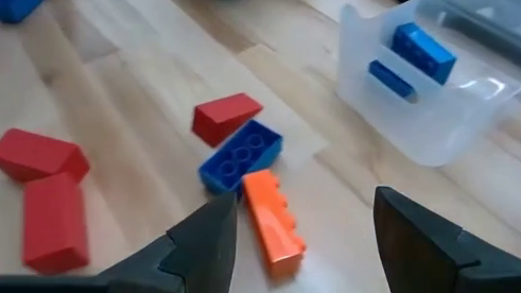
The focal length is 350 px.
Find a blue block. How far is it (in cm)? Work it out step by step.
Pixel: (248, 154)
Endpoints: (209, 190), (272, 131)
Size in the image = √((272 - 209)² + (190 - 131)²) = 86 px
Physical size ≈ 6.8 cm
Depth = focal length × physical size / size in the image = 350 × 6.8 / 86 = 27.7 cm
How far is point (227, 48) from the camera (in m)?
0.37
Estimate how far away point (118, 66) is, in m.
0.36
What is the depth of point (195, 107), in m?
0.29
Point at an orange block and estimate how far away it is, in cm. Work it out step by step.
Pixel: (266, 202)
Endpoints: (260, 171), (291, 273)
Size in the image = √((291 - 260)² + (273 - 171)²) = 107 px
Physical size ≈ 7.0 cm
Depth = focal length × physical size / size in the image = 350 × 7.0 / 107 = 22.9 cm
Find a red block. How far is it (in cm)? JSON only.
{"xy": [31, 156], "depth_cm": 25.1}
